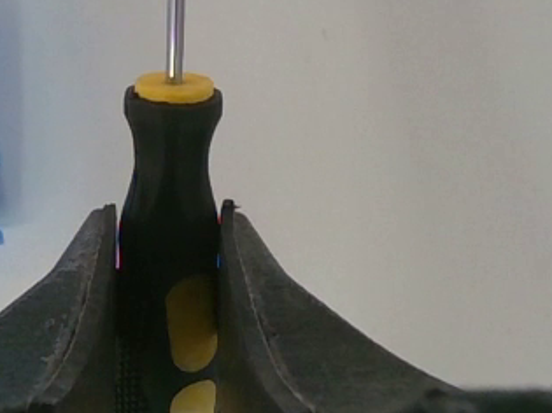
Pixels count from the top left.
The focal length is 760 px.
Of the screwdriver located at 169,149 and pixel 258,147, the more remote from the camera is pixel 258,147.
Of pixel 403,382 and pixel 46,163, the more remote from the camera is pixel 46,163.
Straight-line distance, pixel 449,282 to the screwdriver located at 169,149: 36.8cm.
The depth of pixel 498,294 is 46.7cm.
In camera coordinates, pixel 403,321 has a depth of 46.4cm.
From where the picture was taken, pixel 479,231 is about 47.5cm away.
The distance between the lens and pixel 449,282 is 46.9cm.
